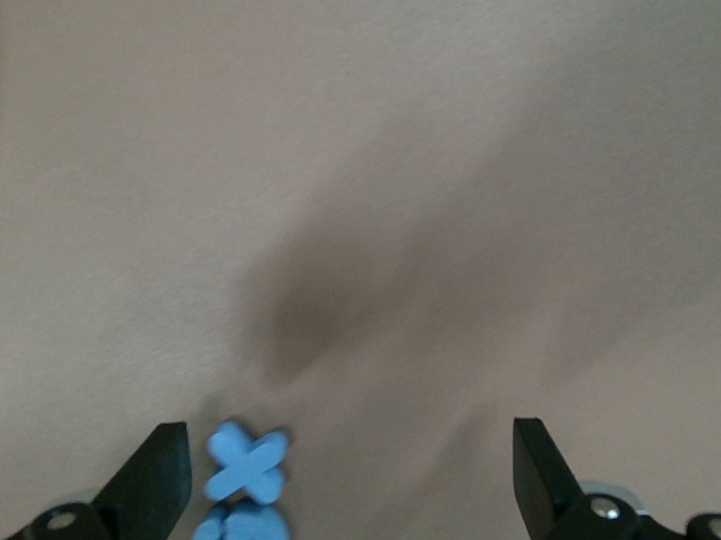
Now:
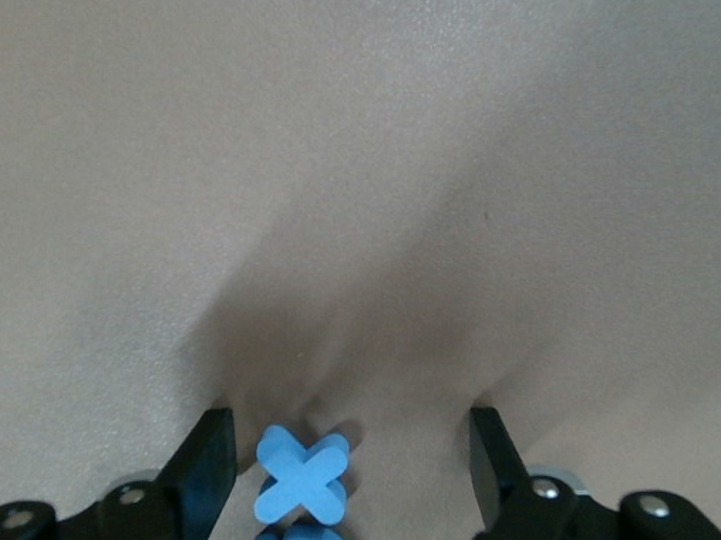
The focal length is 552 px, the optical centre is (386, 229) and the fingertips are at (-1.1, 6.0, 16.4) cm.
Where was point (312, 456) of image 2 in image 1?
[255, 448]
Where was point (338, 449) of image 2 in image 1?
[277, 444]
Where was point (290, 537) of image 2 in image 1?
[235, 512]
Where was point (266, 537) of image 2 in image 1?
[216, 511]
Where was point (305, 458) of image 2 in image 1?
[249, 449]
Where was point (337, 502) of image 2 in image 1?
[274, 486]
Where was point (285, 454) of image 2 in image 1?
[234, 444]
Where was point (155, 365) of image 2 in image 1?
[134, 369]
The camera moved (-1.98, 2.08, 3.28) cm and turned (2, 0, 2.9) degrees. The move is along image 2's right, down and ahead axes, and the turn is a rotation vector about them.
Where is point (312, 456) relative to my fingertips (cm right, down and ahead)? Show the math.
Same point in image 1: (255, 448)
Lens distortion: small
With the camera's turn undone = (255, 448) rotated by (-2, 0, -2.9) degrees = (265, 477)
Parallax in x = 265 - 312 = -47 px
Pixels from centre = 265 - 386 = -121 px
Depth = (focal length * move right - pixels from centre * move ahead) / parallax = (552 * (-1.98) - (-121) * 3.28) / (-47) = (-1092.96 - (-396.88)) / (-47) = -696.08 / (-47) = 14.8 cm
Right of the camera = (x - centre x) * depth / focal length = (312 - 386) * 14.8 / 552 = -2.0 cm
Down from the camera = (y - centre y) * depth / focal length = (456 - 229) * 14.8 / 552 = 6.1 cm
From the fingertips = (right, down, depth) - fingertips = (-2.0, 6.1, 14.8) - (-1.1, 6.0, 16.4) = (-0.9, 0.1, -1.6) cm
Between the fingers? yes
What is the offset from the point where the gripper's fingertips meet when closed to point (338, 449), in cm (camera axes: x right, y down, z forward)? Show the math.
Same point in image 1: (277, 444)
Lens distortion: small
With the camera's turn undone = (277, 444) rotated by (-2, 0, -2.9) degrees = (287, 472)
Parallax in x = 287 - 338 = -51 px
Pixels from centre = 287 - 386 = -99 px
Depth = (focal length * move right - pixels from centre * move ahead) / parallax = (552 * (-1.98) - (-99) * 3.28) / (-51) = (-1092.96 - (-324.72)) / (-51) = -768.24 / (-51) = 15.1 cm
Right of the camera = (x - centre x) * depth / focal length = (338 - 386) * 15.1 / 552 = -1.3 cm
Down from the camera = (y - centre y) * depth / focal length = (449 - 229) * 15.1 / 552 = 6.0 cm
From the fingertips = (right, down, depth) - fingertips = (-1.3, 6.0, 15.1) - (-1.1, 6.0, 16.4) = (-0.2, 0.0, -1.3) cm
Between the fingers? yes
